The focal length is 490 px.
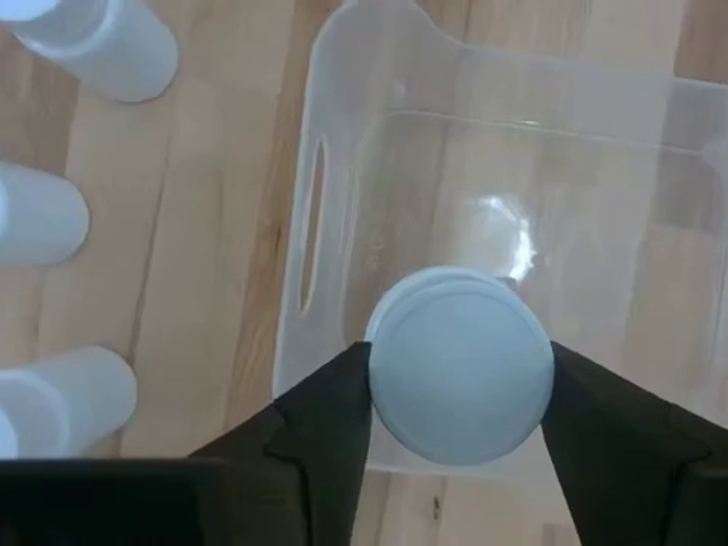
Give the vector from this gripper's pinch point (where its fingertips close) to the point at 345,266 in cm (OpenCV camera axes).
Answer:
(-2.8, -2.3, 11.6)

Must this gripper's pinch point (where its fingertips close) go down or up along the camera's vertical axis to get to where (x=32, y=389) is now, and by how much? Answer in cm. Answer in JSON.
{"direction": "down", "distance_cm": 2.0}

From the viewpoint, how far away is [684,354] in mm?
218

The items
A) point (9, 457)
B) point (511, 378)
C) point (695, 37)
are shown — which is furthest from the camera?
point (695, 37)

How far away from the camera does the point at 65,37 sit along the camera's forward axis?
0.169 metres

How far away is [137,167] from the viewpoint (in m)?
0.227

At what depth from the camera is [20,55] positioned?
0.228 meters

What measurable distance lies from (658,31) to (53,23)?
240 millimetres

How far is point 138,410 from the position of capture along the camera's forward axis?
0.750ft

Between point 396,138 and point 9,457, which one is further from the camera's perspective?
point 396,138

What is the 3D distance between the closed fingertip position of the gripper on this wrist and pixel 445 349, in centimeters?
1.3

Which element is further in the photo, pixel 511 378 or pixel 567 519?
pixel 567 519

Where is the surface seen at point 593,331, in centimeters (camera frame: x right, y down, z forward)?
(10.6, 2.7, 22.0)

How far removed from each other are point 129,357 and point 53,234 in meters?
0.060

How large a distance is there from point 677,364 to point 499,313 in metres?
0.176

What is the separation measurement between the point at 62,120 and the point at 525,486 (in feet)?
0.868

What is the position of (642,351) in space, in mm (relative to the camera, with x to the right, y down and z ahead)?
(130, 36, 219)

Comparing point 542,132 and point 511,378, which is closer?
point 511,378

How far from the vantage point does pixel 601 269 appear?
0.219 metres

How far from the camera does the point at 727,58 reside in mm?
215

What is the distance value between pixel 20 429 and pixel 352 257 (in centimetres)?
13.1

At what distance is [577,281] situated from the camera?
0.220m

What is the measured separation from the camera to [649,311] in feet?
0.717

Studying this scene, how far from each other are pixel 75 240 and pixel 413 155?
0.494 ft

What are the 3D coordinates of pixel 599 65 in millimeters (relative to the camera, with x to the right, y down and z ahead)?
(108, -95, 217)

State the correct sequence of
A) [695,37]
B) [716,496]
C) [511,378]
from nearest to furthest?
[716,496]
[511,378]
[695,37]

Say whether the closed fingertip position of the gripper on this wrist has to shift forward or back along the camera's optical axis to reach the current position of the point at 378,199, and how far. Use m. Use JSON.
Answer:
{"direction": "forward", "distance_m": 0.115}
